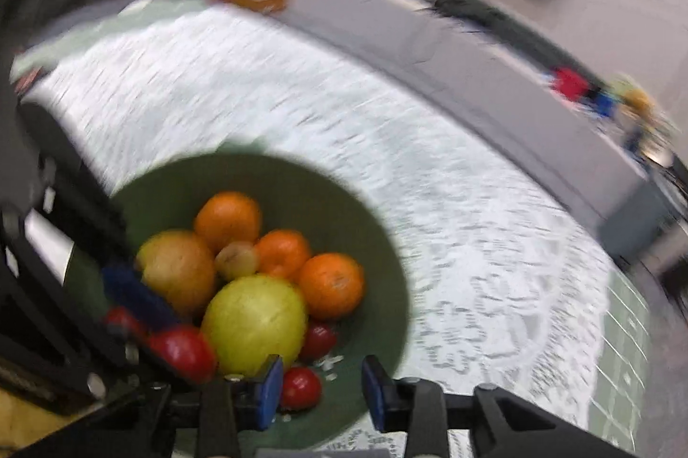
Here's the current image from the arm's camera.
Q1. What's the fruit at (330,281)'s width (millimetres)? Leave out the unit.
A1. 41

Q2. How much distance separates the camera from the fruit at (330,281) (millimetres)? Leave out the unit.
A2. 221

